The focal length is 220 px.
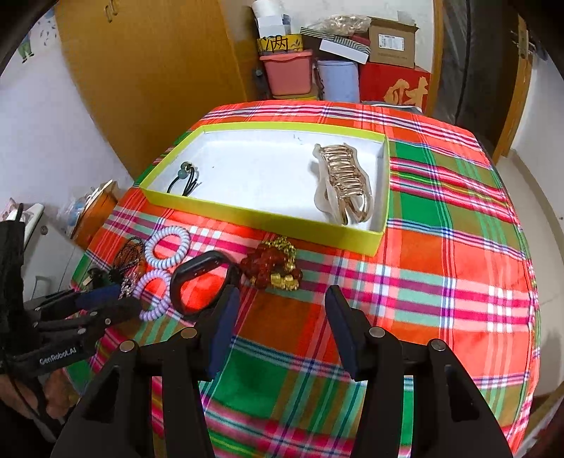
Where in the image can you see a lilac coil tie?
(154, 292)

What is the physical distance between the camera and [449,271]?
14.6 cm

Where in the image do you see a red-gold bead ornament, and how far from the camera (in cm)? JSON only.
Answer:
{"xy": [273, 264], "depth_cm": 16.1}

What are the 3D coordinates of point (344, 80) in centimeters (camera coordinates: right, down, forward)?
(28.8, -69.9, 75.8)

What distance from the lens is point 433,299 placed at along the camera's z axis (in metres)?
0.137

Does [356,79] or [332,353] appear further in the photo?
[356,79]

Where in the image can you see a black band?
(200, 282)

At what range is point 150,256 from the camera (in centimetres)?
19.7

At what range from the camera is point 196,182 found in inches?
10.17

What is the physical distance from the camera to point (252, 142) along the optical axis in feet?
0.957

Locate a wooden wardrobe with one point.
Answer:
[148,70]

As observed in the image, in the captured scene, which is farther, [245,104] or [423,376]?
[245,104]

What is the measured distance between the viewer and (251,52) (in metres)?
0.637

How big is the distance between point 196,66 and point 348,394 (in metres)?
0.872

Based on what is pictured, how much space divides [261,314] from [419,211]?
7.02 inches

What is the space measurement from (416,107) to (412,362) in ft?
3.564

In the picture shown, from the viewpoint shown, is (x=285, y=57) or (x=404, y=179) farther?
(x=285, y=57)

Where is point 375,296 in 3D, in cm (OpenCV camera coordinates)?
(7.2, 4.5, 14.9)

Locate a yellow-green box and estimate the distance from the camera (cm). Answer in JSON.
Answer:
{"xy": [261, 213], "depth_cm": 17.2}

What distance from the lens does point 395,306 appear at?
0.142 m

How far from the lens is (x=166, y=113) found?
690mm

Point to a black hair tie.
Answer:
(185, 174)

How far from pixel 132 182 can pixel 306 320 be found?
133.2cm
